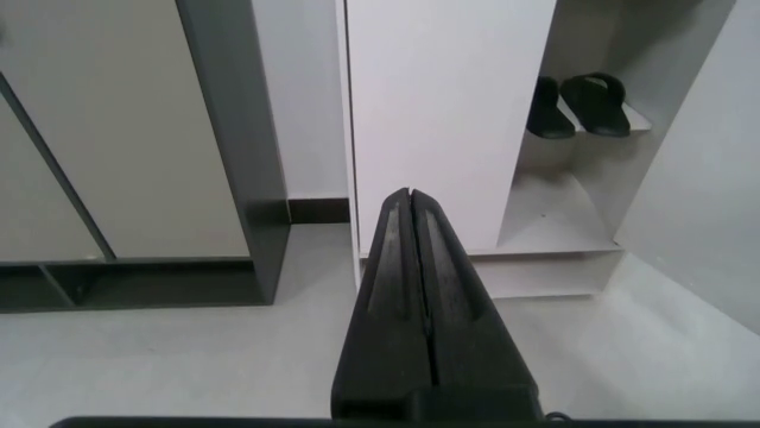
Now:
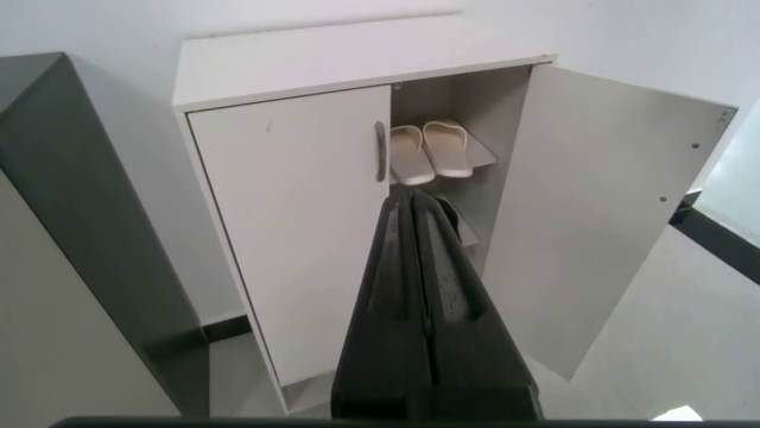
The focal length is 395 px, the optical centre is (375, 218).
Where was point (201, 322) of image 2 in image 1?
[288, 196]
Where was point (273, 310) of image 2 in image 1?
[376, 130]
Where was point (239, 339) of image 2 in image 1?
[322, 227]
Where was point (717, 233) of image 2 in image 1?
out of view
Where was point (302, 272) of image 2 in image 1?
[422, 74]
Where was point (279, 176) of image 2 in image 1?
out of view
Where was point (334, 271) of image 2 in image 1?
[461, 87]
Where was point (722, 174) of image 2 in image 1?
out of view
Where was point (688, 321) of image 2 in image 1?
out of view
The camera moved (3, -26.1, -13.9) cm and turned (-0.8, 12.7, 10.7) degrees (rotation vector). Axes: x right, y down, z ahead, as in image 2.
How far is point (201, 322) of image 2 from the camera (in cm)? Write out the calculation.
Match in image 1: (288, 196)
Lens distortion: small
Corrected for the turn = (288, 196) rotated by (0.8, -12.7, -10.7) degrees = (187, 215)
Parallax in y = 215 - 322 = -107 px
Pixels from centre = 215 - 218 = -3 px
Depth = (focal length * move down - pixels from centre * move ahead) / parallax = (395 * (-26.1) - (-3) * (-13.9)) / (-107) = (-10309.5 - 41.7) / (-107) = -10351.2 / (-107) = 96.7 cm
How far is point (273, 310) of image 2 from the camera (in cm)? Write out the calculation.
Match in image 1: (376, 130)
Lens distortion: small
Corrected for the turn = (376, 130) rotated by (0.8, -12.7, -10.7) degrees = (270, 131)
Parallax in y = 131 - 310 = -179 px
Pixels from centre = 131 - 218 = -87 px
Depth = (focal length * move down - pixels from centre * move ahead) / parallax = (395 * (-26.1) - (-87) * (-13.9)) / (-179) = (-10309.5 - 1209.3) / (-179) = -11518.8 / (-179) = 64.4 cm
